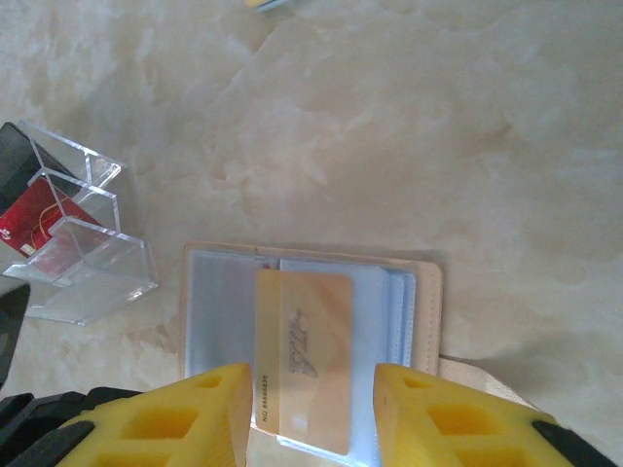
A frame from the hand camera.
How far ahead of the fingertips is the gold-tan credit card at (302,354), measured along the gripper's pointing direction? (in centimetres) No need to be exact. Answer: Roughly 8 cm ahead of the tips.
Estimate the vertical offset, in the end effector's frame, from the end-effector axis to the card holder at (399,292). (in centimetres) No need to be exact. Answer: For the arm to point straight at the card holder at (399,292), its up/down shift in the gripper's own frame is 2 cm down.
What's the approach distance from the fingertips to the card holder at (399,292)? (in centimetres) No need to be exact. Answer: 7 cm from the fingertips.
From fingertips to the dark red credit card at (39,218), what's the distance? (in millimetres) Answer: It's 254 mm.
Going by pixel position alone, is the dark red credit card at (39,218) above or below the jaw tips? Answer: In the shot, the dark red credit card at (39,218) is above the jaw tips.
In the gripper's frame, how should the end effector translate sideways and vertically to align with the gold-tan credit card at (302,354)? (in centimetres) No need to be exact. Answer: The gripper should go 1 cm to the left and 6 cm down.
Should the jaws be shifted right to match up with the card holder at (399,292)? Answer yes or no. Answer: Yes.
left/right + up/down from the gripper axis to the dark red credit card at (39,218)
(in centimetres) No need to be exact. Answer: The sideways and vertical offset from the gripper's axis to the dark red credit card at (39,218) is 19 cm to the left and 3 cm down.
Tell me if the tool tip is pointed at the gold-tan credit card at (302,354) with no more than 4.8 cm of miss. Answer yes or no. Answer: No.
